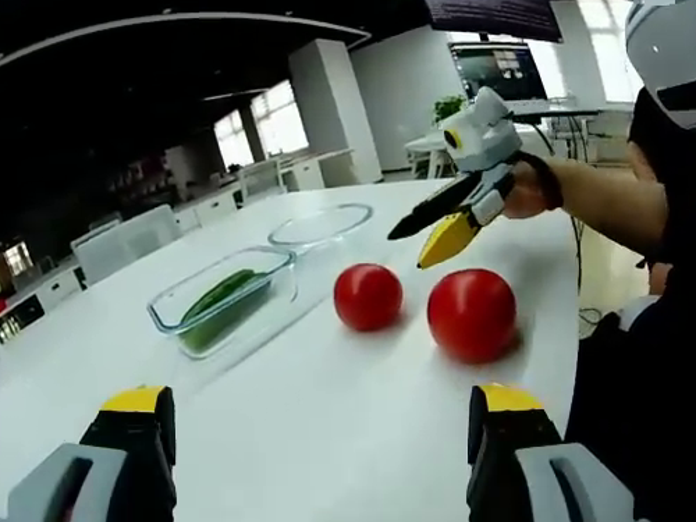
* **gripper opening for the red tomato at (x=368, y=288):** 6 cm
